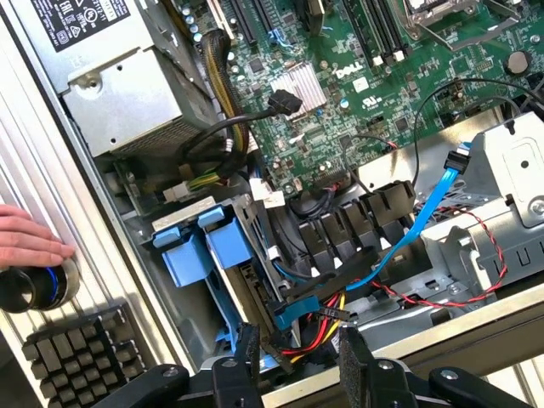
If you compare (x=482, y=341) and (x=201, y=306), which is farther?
(x=201, y=306)

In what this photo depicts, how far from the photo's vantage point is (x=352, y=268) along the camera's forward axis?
198mm

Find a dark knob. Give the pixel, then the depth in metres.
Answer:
(34,284), 0.345 metres

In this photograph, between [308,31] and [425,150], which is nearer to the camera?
[308,31]

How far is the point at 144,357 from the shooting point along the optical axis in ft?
1.244

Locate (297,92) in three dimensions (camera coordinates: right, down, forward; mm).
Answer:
(25, -113, 327)

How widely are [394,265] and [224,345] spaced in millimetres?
152

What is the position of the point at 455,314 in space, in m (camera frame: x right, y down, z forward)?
(0.122, 0.071, 0.221)

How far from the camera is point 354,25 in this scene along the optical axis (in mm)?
324

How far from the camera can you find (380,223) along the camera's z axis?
0.273m

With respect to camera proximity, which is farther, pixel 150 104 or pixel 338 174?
pixel 338 174

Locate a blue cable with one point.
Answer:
[425,212]

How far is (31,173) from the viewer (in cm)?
37.9

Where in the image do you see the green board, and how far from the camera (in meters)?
(353, 73), 0.332 meters

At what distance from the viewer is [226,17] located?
0.324 meters

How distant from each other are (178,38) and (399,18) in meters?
0.213

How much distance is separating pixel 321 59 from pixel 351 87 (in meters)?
0.041

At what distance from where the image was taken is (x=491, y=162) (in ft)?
0.844

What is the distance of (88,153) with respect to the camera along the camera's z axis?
207 millimetres

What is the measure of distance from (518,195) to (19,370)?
57.1 cm
